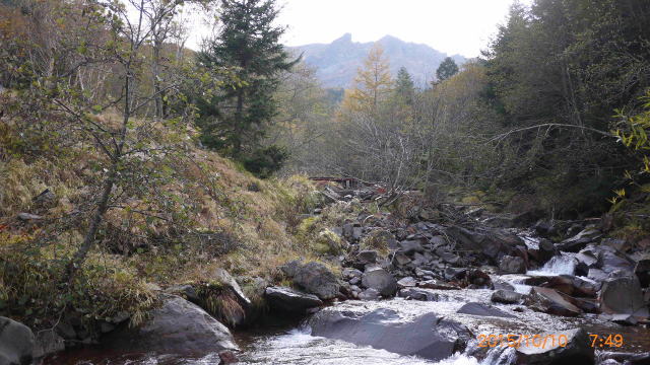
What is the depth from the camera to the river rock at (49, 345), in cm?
428.5
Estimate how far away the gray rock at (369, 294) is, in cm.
748.8
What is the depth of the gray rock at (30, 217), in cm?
528.9
